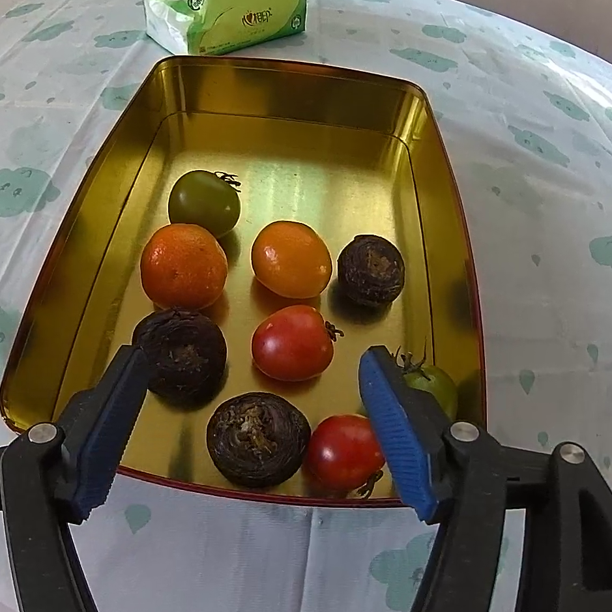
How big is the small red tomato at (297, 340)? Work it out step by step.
Actual span ≈ 3.3 cm
Opposite edges: (268, 375), (320, 315)
Span in the image = sqrt((320 - 268)^2 + (375 - 315)^2) = 79 px
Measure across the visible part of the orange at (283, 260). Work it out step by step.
Actual span ≈ 3.7 cm
Opposite edges: (251, 260), (331, 260)
Span in the image = 331 - 251 = 80 px
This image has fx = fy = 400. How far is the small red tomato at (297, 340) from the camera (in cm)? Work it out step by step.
Depth = focal length * actual span / span in the image = 400 * 3.3 / 79 = 16.7 cm
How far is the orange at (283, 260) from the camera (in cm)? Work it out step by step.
Depth = focal length * actual span / span in the image = 400 * 3.7 / 80 = 18.5 cm
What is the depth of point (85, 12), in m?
0.42
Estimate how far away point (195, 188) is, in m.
0.20
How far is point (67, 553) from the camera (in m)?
0.04
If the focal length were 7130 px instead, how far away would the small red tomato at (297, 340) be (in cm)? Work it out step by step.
Depth = focal length * actual span / span in the image = 7130 * 3.3 / 79 = 297.8 cm
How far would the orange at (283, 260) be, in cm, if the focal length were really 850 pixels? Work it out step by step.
Depth = focal length * actual span / span in the image = 850 * 3.7 / 80 = 39.3 cm
